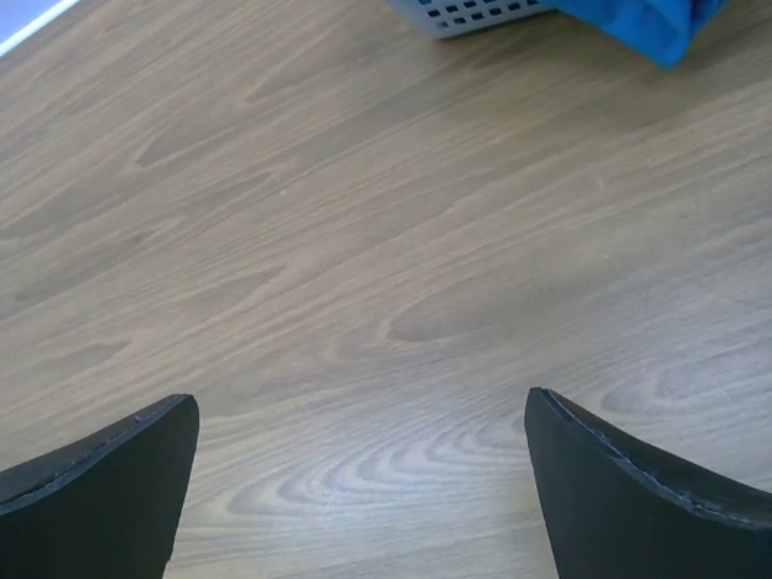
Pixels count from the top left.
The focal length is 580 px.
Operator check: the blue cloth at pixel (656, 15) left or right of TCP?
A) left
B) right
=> B
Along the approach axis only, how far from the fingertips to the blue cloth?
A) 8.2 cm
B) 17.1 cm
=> B
